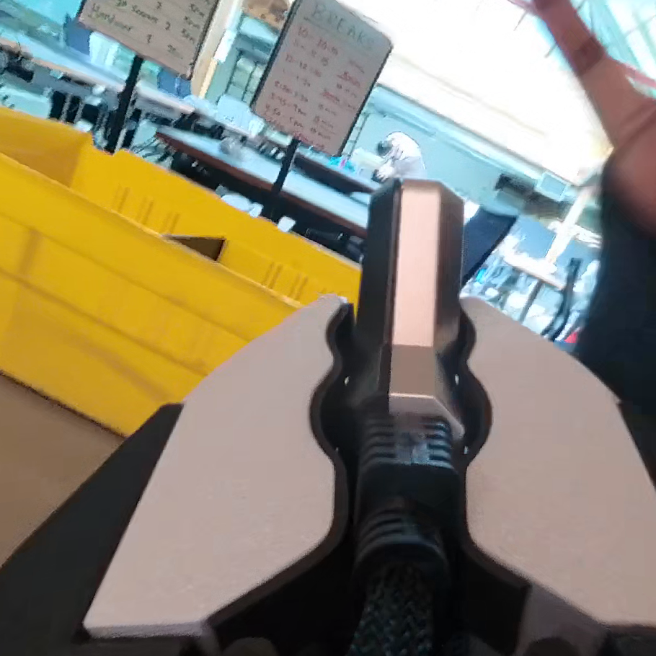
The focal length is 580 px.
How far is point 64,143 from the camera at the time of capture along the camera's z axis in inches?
19.02

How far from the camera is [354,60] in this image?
1437mm

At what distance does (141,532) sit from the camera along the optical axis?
0.249ft

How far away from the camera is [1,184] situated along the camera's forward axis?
0.288 metres

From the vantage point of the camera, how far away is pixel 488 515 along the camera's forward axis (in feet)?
0.235

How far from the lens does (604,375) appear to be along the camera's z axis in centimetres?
17.6

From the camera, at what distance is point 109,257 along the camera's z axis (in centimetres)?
28.0

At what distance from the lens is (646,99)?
0.453ft
